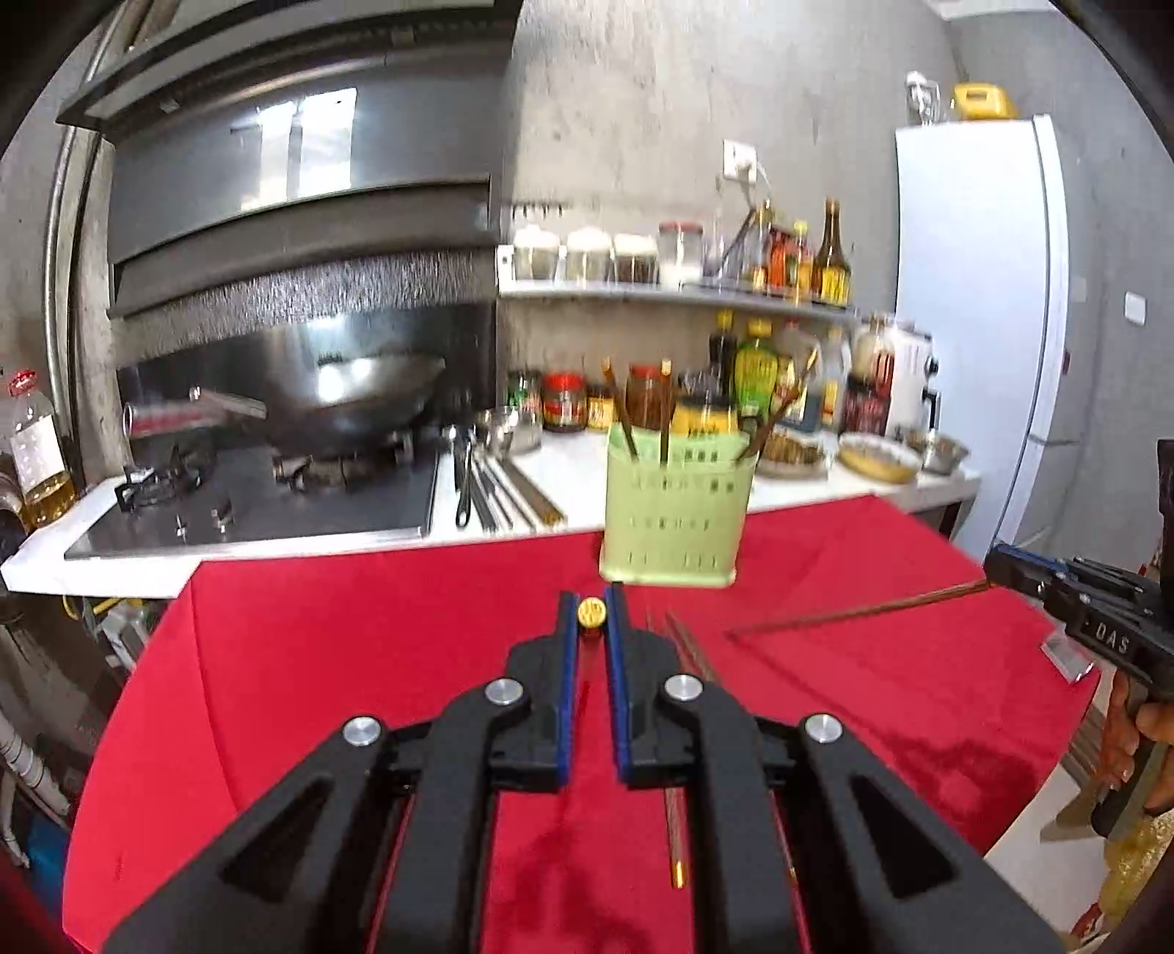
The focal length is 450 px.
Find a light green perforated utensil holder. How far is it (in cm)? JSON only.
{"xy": [674, 521], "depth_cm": 41.1}
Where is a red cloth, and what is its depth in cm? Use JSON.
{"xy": [263, 657], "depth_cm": 30.1}
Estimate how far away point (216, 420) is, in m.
0.397
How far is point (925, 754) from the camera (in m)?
0.224
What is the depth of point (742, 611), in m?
0.398
